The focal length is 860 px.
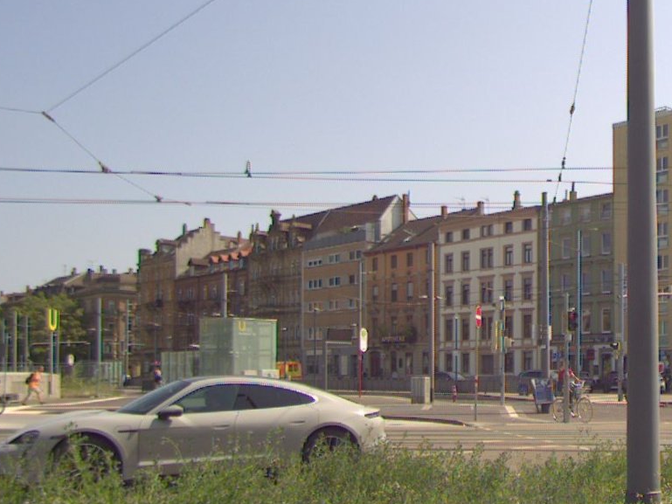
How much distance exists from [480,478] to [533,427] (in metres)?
13.4

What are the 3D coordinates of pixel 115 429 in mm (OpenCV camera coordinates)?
(-2532, 2031, 10771)

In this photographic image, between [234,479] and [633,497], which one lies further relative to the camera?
[633,497]

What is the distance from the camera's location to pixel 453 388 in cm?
5083

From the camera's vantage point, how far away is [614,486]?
289 inches

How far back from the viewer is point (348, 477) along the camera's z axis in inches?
277

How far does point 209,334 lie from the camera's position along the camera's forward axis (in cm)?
5099

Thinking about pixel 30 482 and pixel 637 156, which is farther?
pixel 637 156

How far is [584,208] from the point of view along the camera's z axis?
77.3 meters

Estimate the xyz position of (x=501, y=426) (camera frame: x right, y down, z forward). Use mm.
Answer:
(3932, 4013, 20216)

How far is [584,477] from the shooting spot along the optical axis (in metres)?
6.97

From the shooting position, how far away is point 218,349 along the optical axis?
49.9m

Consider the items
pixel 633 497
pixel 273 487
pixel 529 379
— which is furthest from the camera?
pixel 529 379

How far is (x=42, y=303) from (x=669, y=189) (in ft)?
158

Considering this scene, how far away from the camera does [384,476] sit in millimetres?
7364

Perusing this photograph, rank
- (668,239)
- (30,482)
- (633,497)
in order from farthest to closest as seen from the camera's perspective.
(668,239)
(633,497)
(30,482)

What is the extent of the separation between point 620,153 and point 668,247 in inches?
2627

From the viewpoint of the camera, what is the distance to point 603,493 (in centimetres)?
741

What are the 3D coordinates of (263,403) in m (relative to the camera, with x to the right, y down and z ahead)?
(-0.90, 1.87, 11.34)

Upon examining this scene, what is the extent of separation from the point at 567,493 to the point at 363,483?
1.79 meters

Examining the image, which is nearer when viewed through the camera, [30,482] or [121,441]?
[30,482]

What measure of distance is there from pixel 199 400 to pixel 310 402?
1.37m

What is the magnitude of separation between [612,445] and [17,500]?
530 cm
